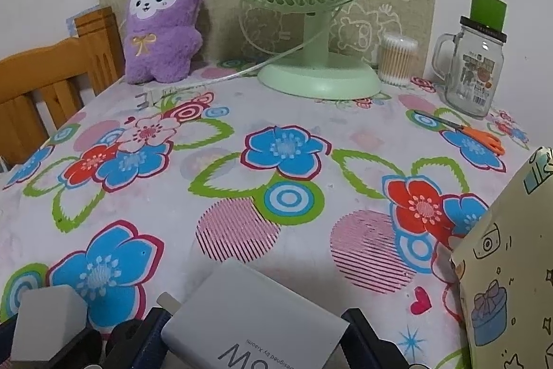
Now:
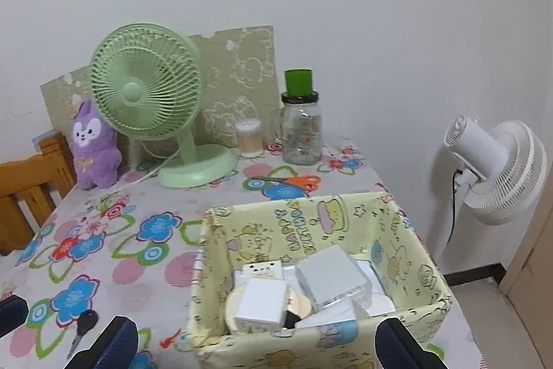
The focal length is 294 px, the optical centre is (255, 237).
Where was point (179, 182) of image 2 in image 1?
[298, 89]
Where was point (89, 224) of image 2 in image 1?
[140, 127]
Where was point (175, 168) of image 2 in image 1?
[293, 67]
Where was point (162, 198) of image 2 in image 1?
[277, 104]
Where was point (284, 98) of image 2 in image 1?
[467, 21]
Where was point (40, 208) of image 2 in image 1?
[63, 110]
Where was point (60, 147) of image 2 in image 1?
[106, 25]
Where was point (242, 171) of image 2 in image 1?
[396, 98]
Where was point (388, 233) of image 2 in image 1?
out of view
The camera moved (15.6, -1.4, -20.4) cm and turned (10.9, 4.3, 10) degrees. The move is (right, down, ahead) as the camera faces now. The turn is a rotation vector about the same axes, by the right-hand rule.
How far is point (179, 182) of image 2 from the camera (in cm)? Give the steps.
Same point in image 1: (298, 89)
Lens distortion: too large to triangulate
Estimated depth ~ 55.1 cm
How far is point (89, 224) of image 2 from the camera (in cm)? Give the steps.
Same point in image 1: (140, 127)
Lens distortion: too large to triangulate
Estimated depth ~ 49.7 cm
